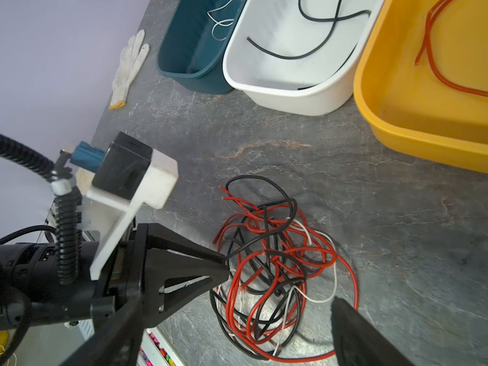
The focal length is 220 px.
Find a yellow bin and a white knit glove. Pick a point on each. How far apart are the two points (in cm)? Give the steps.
Yellow bin: at (436, 123), depth: about 19.6 cm
White knit glove: at (132, 57), depth: about 57.3 cm
Gap in the image plane: about 52.6 cm
Depth gap = 57.3 - 19.6 = 37.7 cm
Total distance = sqrt(gap in the image plane^2 + depth gap^2) = sqrt(52.6^2 + 37.7^2) = 64.7 cm
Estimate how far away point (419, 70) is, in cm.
21.2
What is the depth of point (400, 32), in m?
0.21
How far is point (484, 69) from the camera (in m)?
0.19
